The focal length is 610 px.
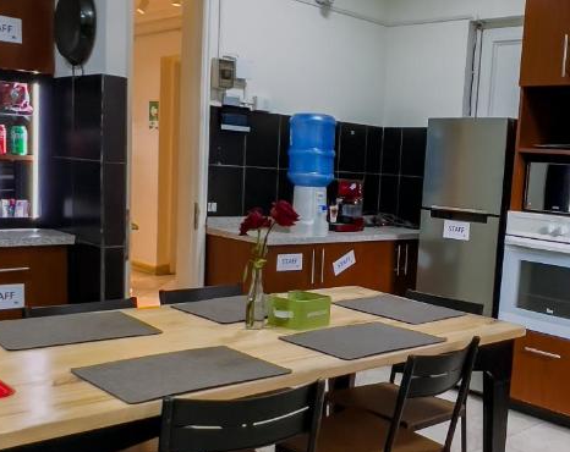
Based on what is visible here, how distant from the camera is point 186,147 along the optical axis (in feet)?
12.7

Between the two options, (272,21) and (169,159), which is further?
(169,159)

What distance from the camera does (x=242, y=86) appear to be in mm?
3901

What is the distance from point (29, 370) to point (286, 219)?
725mm

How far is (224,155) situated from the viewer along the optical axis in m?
3.88

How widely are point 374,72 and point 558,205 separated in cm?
204

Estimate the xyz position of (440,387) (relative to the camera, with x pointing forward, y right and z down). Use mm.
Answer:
(1757, 449, 454)

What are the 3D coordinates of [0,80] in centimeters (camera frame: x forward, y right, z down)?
(322, -137, -74)

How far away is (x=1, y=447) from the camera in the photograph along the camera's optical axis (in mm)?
1244

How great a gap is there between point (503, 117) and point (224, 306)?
221 centimetres

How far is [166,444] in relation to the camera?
136cm

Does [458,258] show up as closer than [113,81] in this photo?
No

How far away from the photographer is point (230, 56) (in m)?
3.80

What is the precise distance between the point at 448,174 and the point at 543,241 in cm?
75

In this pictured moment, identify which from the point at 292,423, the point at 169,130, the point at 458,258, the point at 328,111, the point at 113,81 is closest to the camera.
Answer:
the point at 292,423

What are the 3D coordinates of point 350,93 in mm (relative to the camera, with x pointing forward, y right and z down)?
(4432, 489, -992)

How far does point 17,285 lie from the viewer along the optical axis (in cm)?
307

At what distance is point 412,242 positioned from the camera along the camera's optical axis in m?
4.00

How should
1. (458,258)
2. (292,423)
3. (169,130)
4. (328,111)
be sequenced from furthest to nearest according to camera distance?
(169,130)
(328,111)
(458,258)
(292,423)

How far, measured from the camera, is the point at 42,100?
3320 mm

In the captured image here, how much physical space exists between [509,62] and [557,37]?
953mm

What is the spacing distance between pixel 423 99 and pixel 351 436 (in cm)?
290

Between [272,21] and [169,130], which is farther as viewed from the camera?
[169,130]
